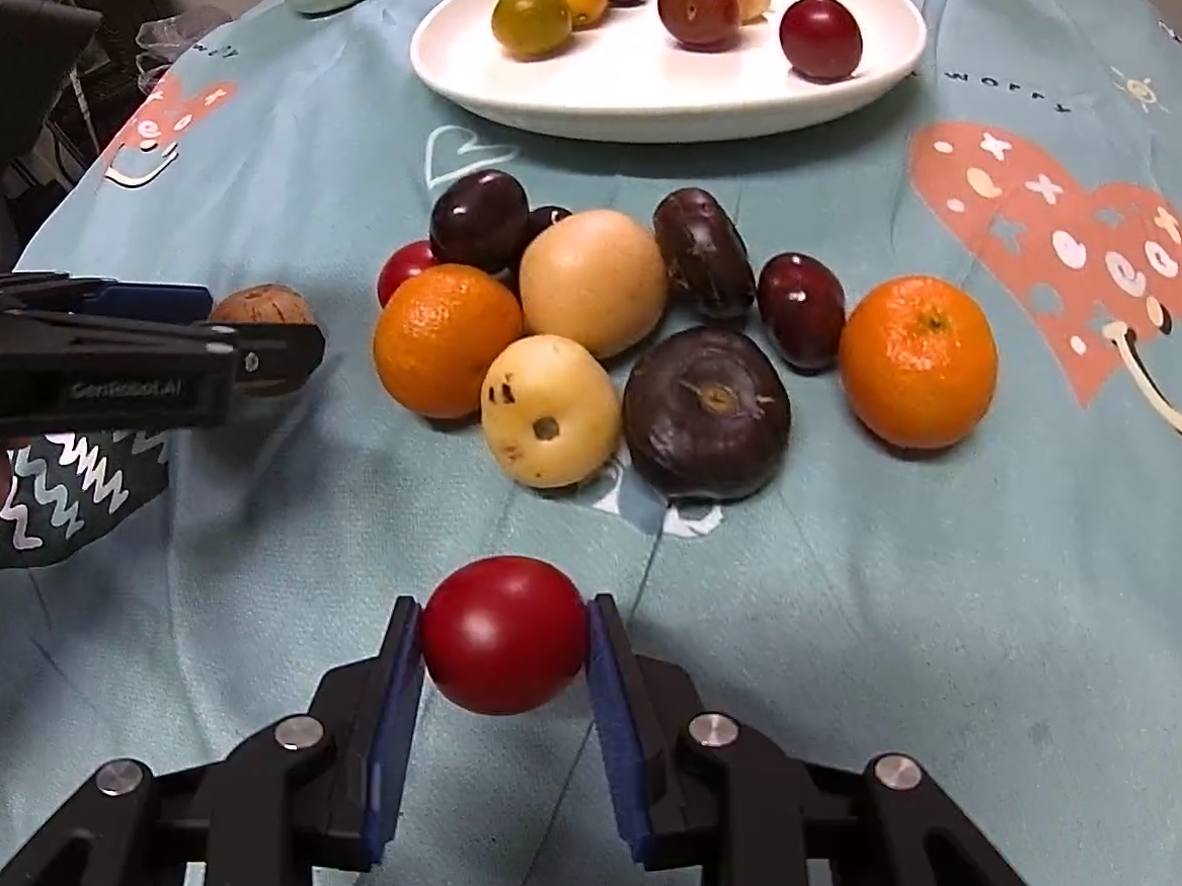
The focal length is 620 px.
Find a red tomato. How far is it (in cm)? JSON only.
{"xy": [504, 634], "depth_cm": 10.6}
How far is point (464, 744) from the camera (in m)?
0.14
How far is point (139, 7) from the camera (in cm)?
103.5
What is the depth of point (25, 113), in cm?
8.9
